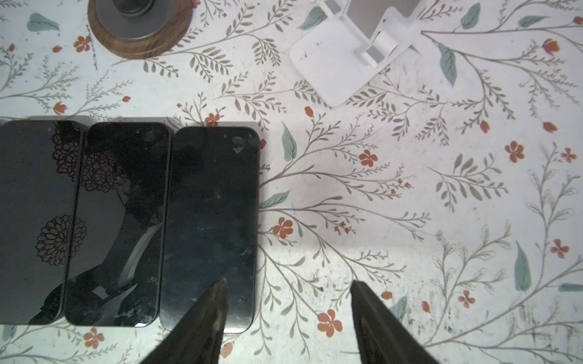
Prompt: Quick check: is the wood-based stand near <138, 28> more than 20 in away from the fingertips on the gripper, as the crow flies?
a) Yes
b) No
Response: b

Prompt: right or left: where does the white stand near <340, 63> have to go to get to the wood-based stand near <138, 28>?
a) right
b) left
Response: b

